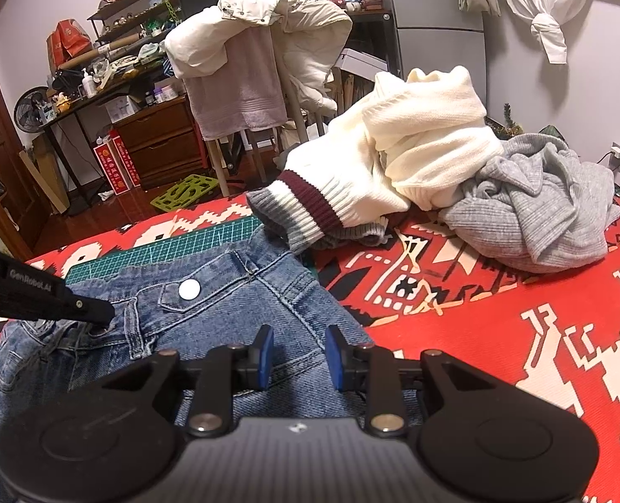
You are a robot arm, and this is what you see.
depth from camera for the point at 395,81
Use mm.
202
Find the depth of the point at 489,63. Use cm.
125.9
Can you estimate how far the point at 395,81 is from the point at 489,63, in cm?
167.7
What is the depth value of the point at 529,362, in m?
0.139
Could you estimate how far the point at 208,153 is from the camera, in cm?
163.8
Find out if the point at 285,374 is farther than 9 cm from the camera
Yes.
